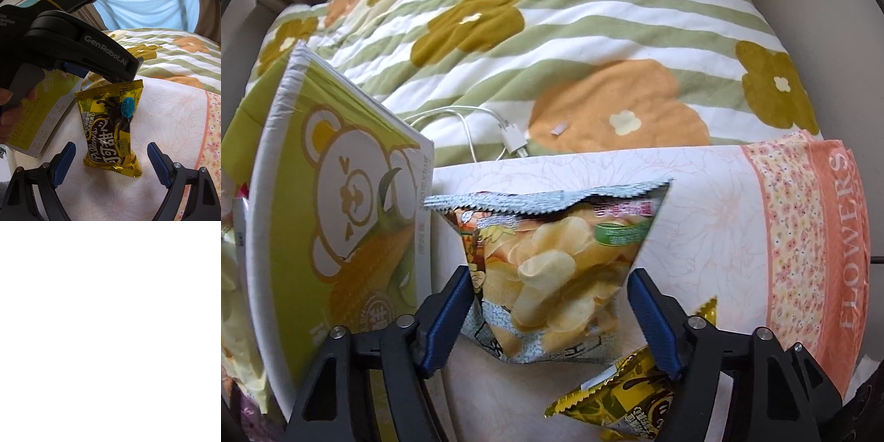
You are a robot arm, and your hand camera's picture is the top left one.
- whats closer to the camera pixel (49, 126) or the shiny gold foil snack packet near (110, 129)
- The shiny gold foil snack packet near (110, 129)
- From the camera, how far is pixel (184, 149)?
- 10.5 cm
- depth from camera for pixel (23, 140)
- 14.5 cm
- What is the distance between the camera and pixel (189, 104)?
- 13.3 cm
